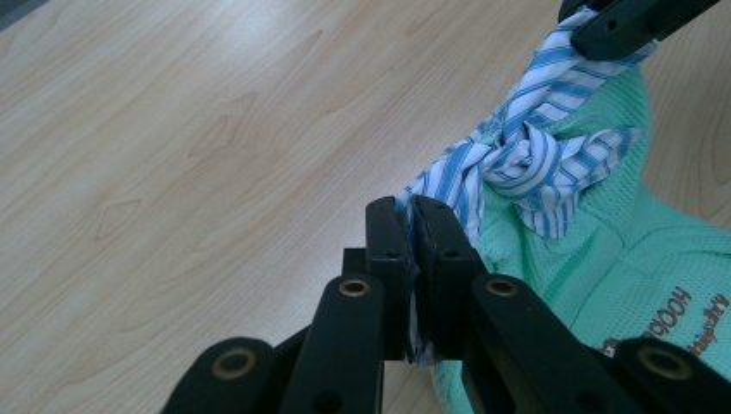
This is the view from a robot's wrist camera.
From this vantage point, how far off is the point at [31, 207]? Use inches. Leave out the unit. 8.6
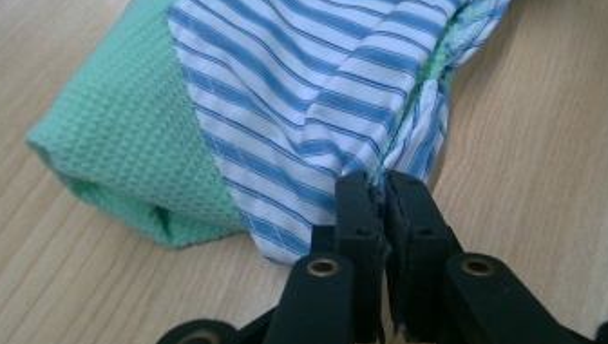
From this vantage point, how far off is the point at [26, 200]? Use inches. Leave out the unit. 5.9
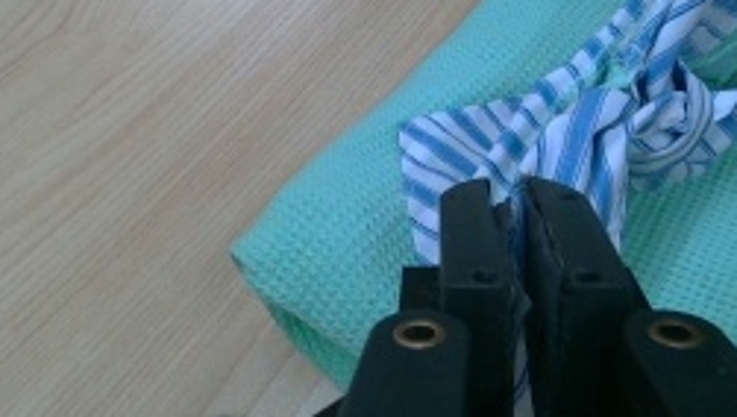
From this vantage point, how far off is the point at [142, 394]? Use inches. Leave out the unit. 7.0
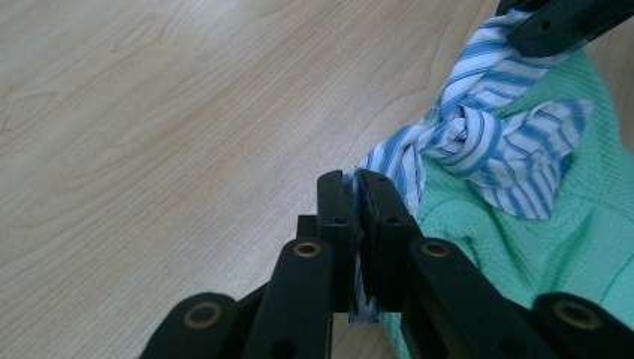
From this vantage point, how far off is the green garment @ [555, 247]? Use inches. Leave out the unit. 5.8
